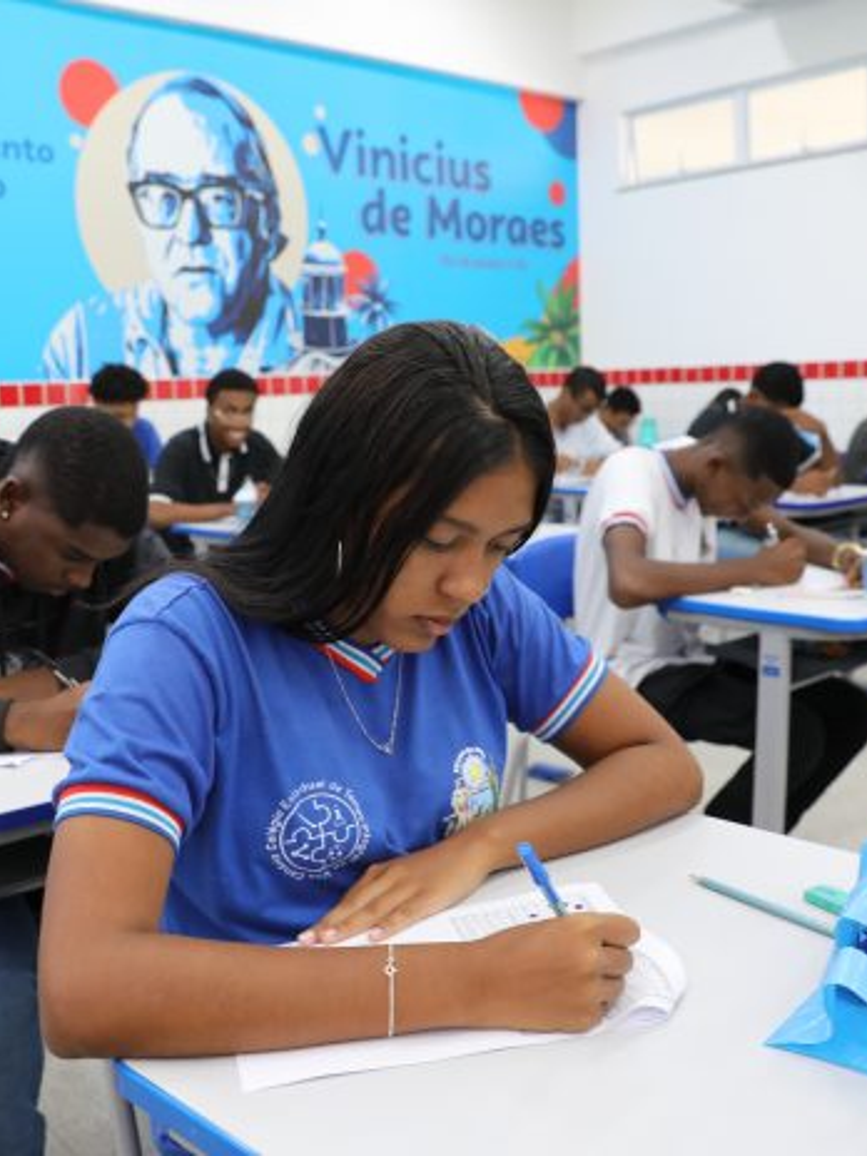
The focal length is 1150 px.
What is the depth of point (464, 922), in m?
0.869
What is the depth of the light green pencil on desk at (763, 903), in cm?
106.9
